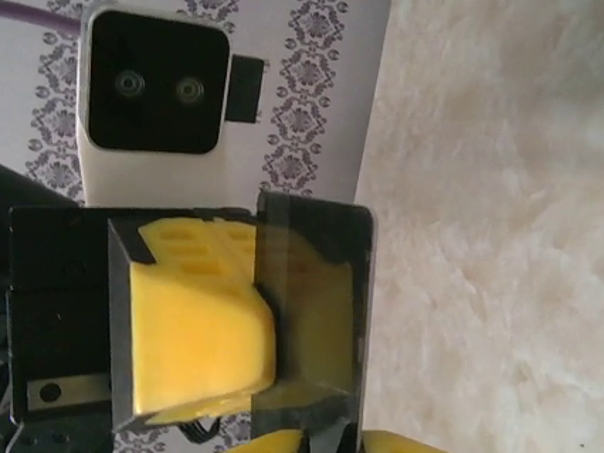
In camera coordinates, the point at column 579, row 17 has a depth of 0.320m.
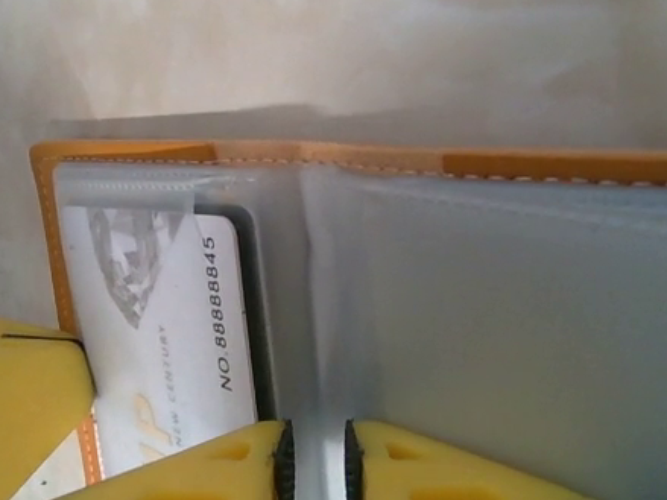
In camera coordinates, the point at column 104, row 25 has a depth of 0.114m.
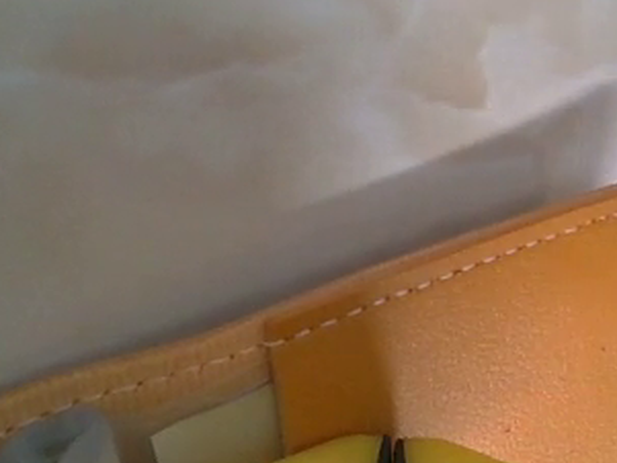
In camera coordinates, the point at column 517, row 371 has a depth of 0.100m.
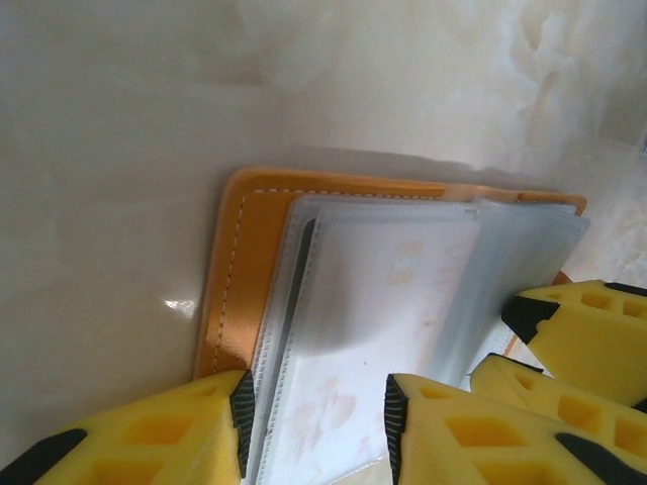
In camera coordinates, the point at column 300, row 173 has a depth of 0.079m.
